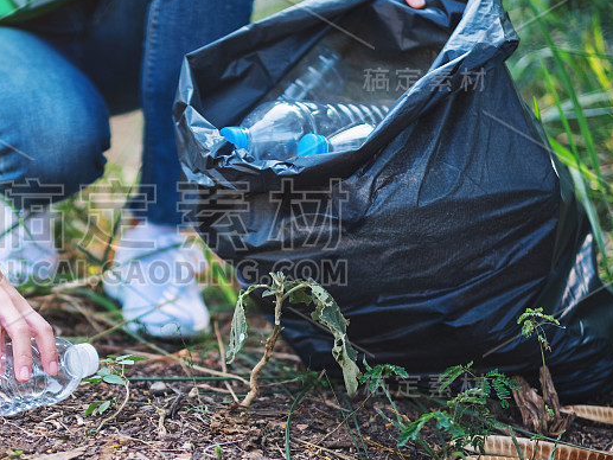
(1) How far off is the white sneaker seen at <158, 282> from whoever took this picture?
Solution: It's roughly 130.6 cm from the lens.
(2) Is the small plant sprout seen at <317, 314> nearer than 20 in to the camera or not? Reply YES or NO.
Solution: NO
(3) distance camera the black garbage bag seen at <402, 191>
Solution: The black garbage bag seen at <402, 191> sits about 97.6 cm away.
